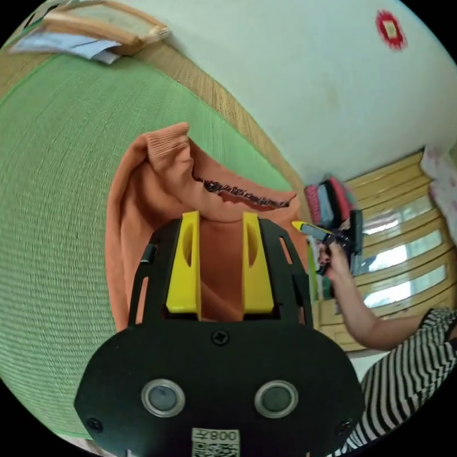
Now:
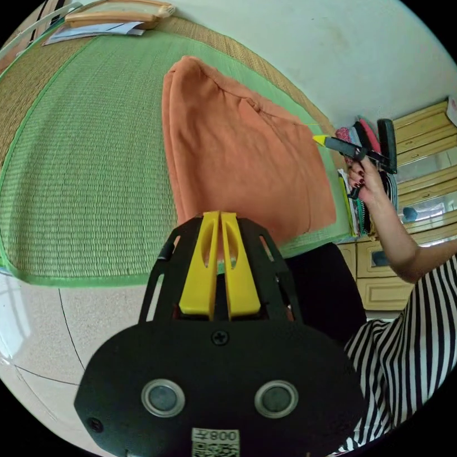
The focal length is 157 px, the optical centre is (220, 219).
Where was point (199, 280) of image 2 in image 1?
moved
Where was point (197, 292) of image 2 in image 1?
moved
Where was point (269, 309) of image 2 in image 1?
on the gripper
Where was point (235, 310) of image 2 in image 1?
on the gripper
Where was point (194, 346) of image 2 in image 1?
on the gripper
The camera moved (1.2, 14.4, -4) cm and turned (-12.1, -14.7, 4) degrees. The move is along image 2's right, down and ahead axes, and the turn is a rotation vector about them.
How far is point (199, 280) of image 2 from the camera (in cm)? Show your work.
Same point in image 1: it moved, so can't triangulate
Estimated depth ~ 7.3 cm
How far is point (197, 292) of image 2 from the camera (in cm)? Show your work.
Same point in image 1: it moved, so can't triangulate
Estimated depth ~ 6.7 cm
